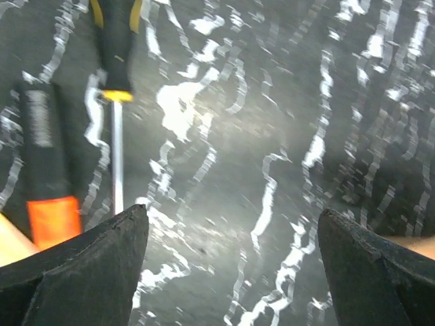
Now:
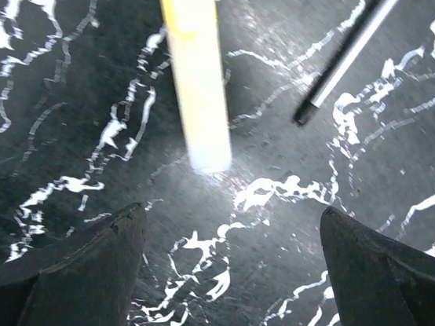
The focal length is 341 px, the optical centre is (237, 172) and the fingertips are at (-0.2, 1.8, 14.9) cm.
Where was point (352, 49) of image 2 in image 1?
[115, 173]
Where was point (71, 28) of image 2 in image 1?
out of view
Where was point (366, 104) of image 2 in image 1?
[160, 195]
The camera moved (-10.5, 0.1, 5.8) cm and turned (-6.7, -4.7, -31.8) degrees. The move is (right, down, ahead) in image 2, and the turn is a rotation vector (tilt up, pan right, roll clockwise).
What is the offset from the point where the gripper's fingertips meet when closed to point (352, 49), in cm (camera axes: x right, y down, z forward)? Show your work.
Match in image 1: (115, 173)
Lens distortion: small
With the camera's turn undone = (115, 173) rotated by (6.7, 4.7, 31.8) degrees = (171, 79)
Disparity in x = 171 - 352 = -181 px
Pixels from centre = 171 - 237 = -66 px
Depth = (focal length · move right - pixels from centre · move ahead) / disparity = (341 · (-10.5) - (-66) · 5.8) / (-181) = (-3580.5 - (-382.8)) / (-181) = -3197.7 / (-181) = 17.7 cm
Right of the camera = (x - centre x) · depth / focal length = (352 - 237) · 17.7 / 341 = 6.0 cm
Down from the camera = (y - centre y) · depth / focal length = (49 - 172) · 17.7 / 341 = -6.4 cm
From the fingertips = (right, down, depth) - fingertips = (6.0, -6.4, 17.7) - (-0.2, 1.8, 14.9) = (6.2, -8.2, 2.8) cm
Between the fingers? no
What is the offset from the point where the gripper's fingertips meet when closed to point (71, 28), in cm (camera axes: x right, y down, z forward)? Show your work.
Match in image 1: out of view, so can't triangulate
Depth by eye ≈ 16.1 cm
Right of the camera ≈ -8.0 cm
Down from the camera ≈ -6.9 cm
From the fingertips = (right, down, depth) - fingertips = (-8.0, -6.9, 16.1) - (-0.2, 1.8, 14.9) = (-7.8, -8.7, 1.2) cm
Between the fingers? no
